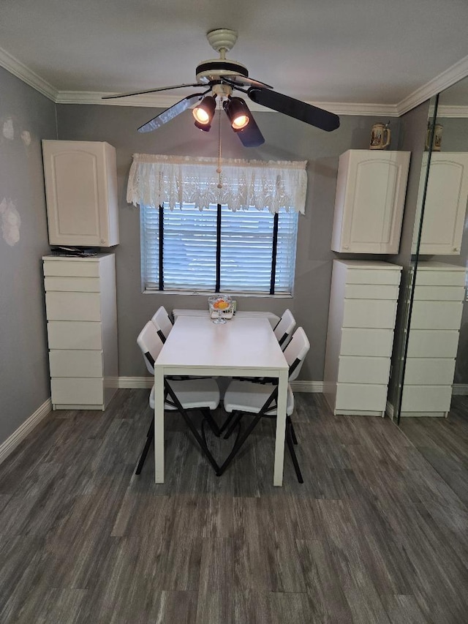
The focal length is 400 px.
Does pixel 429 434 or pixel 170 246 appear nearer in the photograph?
pixel 429 434

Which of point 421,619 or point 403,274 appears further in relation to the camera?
point 403,274

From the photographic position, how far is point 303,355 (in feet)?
8.04

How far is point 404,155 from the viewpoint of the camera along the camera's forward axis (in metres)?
3.11

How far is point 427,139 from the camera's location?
2865 millimetres

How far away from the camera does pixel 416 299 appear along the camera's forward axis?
10.0 feet

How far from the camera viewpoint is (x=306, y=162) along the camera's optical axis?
3387 millimetres

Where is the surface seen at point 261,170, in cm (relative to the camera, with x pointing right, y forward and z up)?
(23, 339, 118)

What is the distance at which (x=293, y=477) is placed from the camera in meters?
2.54

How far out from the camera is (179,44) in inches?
88.0

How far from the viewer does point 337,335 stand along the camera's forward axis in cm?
337

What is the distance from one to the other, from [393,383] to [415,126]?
6.67 feet

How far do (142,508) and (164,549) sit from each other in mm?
313

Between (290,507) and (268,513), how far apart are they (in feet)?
0.45

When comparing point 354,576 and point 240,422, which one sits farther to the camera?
point 240,422

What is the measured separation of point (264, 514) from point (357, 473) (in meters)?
0.74

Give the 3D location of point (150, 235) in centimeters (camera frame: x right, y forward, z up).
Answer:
(-75, 363, 69)

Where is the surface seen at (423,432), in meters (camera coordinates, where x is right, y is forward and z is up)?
(1.39, 2.97, -0.89)

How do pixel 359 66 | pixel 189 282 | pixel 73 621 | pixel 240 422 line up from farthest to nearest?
pixel 189 282
pixel 240 422
pixel 359 66
pixel 73 621

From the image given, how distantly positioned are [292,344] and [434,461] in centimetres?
122

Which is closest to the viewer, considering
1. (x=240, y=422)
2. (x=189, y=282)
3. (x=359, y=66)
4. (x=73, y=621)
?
(x=73, y=621)

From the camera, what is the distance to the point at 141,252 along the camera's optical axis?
3.59 m

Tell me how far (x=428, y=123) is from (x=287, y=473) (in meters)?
2.57
